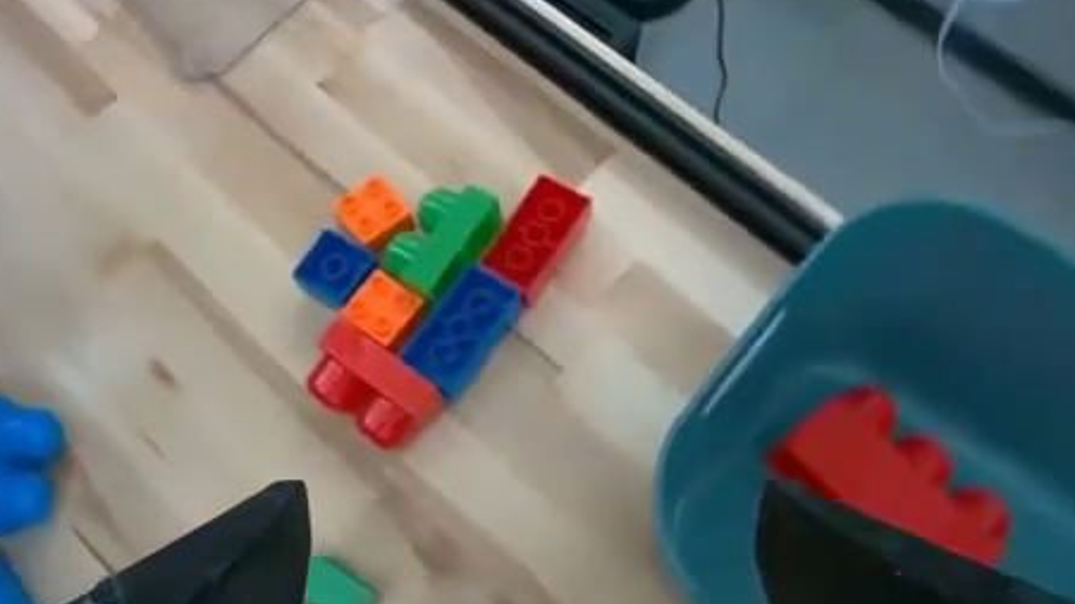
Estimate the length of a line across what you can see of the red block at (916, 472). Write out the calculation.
Actual span ≈ 9.5 cm
Endpoints: (802, 420), (1007, 514)
Span in the image = √((1007 - 802)² + (514 - 420)²) = 226 px
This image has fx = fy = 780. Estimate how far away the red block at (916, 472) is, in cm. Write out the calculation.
Depth = focal length · actual span / span in the image = 780 · 9.5 / 226 = 32.8 cm
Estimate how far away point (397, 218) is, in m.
0.413
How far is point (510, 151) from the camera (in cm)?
44.5
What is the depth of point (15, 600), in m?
0.365
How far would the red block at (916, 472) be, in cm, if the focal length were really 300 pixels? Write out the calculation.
Depth = focal length · actual span / span in the image = 300 · 9.5 / 226 = 12.6 cm
